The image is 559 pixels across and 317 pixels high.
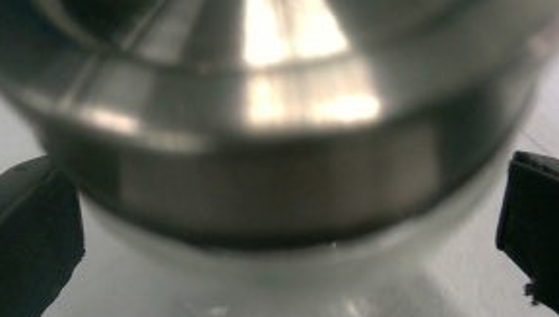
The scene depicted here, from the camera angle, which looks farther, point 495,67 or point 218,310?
point 495,67

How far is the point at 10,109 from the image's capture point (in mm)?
172

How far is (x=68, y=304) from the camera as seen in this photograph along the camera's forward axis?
5.11 inches

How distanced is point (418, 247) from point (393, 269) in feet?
0.036

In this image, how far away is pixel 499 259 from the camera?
131mm

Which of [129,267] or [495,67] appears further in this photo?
[495,67]

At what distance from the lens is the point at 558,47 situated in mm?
173

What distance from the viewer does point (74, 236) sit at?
0.082m

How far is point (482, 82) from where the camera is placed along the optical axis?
6.38 inches

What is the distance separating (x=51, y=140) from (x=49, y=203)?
10.7 centimetres

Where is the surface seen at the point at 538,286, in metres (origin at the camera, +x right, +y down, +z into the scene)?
(0.049, 0.024, 0.085)

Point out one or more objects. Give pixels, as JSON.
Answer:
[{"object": "lid", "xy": [274, 14]}, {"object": "jar", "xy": [295, 294]}]

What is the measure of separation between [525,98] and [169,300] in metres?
0.144

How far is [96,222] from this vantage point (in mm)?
142

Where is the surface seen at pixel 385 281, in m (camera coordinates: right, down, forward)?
(0.031, 0.036, 0.130)

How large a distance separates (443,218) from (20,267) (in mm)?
120

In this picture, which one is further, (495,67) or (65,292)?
(495,67)

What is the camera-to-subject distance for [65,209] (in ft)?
0.256
